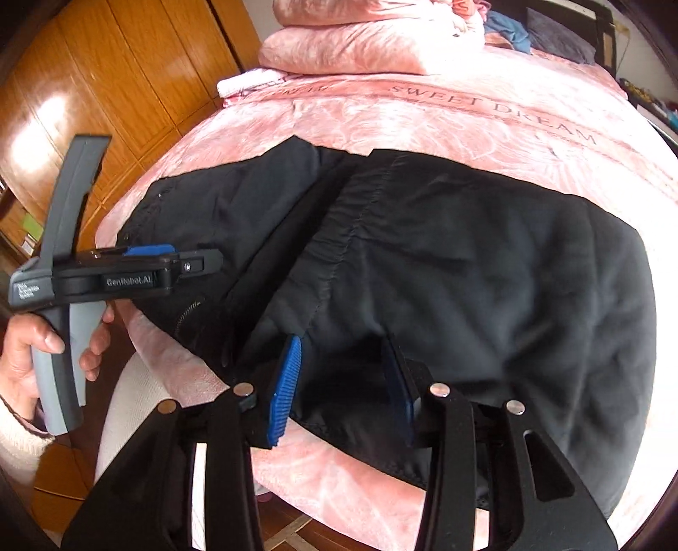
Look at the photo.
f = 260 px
- distance from camera to pixel column 379, row 346?
- 12.8cm
- What is the depth value of pixel column 264, row 216?
- 23.0cm
- Which of these is closer to the viewer: pixel column 182, row 181 or pixel column 360, row 446?
- pixel column 360, row 446
- How far away from the viewer does pixel column 513, row 328 sit?
- 11.2cm
- What's the z-distance of pixel column 523, row 218 from the camera?
- 13.0cm
- How far back from the lens is pixel column 289, row 491?
- 12.4cm
